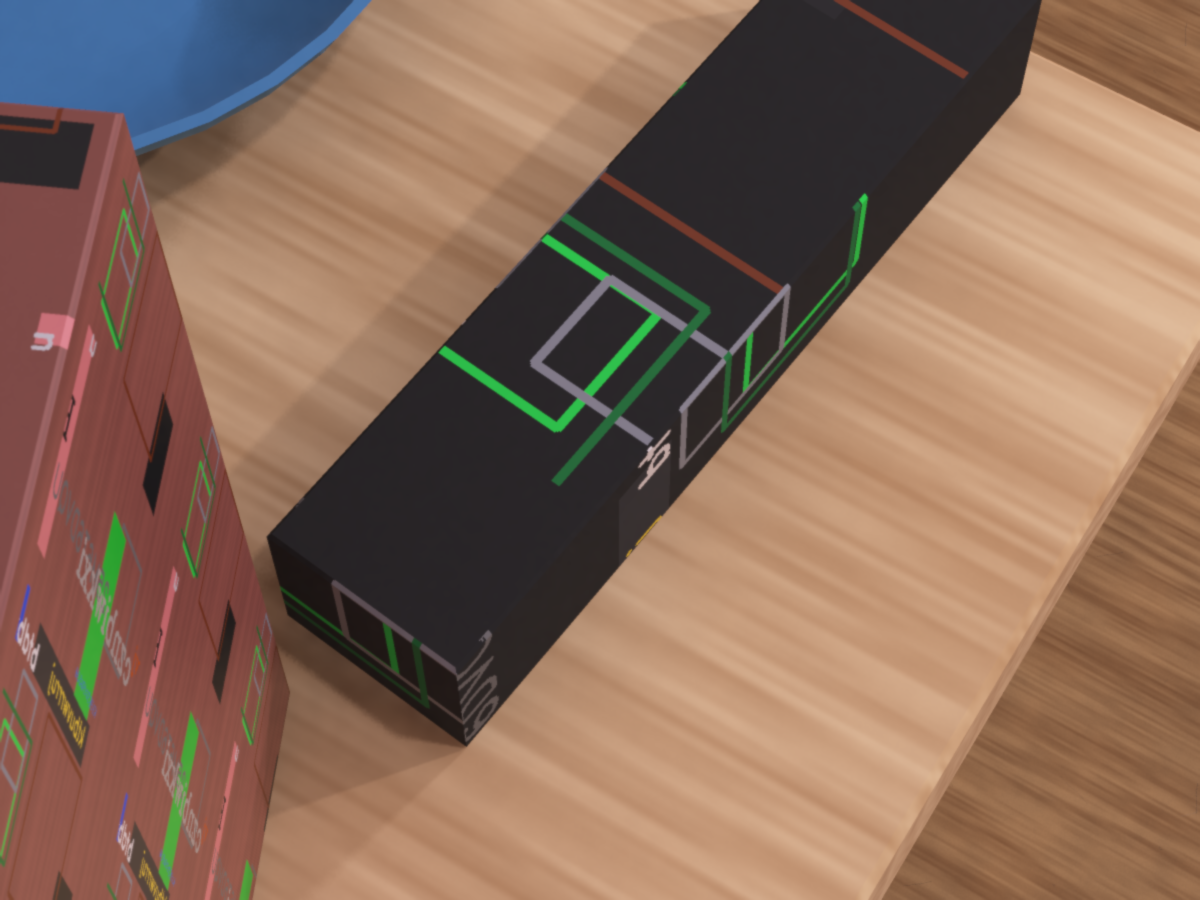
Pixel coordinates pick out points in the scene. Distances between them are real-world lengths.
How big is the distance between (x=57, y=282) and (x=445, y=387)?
0.595 feet

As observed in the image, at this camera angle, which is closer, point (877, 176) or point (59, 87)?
point (877, 176)

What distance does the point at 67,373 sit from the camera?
1.090ft

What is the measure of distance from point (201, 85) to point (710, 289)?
130mm

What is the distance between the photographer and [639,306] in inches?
20.46

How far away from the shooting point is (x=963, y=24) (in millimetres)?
550

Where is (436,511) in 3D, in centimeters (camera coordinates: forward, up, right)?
(49.9, -1.2, -3.1)

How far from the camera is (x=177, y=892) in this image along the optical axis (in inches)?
17.01

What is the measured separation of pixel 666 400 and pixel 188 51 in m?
0.152

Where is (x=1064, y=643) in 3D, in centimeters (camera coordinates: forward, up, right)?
(153.1, -11.1, 26.6)

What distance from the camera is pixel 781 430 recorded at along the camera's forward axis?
21.63 inches

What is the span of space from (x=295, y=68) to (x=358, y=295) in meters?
0.052

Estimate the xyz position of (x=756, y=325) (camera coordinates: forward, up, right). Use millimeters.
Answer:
(518, 24, 30)

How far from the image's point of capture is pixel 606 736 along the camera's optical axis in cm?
51.9

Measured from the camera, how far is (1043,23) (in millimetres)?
1733

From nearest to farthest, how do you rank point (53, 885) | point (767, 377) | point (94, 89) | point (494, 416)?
point (53, 885) < point (494, 416) < point (767, 377) < point (94, 89)

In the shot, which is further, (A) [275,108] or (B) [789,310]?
(A) [275,108]

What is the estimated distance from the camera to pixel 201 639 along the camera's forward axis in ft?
1.415

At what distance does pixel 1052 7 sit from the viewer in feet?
5.706

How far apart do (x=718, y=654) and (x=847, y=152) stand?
10.4 cm

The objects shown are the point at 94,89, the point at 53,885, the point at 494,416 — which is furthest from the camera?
the point at 94,89

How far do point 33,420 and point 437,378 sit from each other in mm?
191

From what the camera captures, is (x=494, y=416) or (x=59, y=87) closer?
(x=494, y=416)
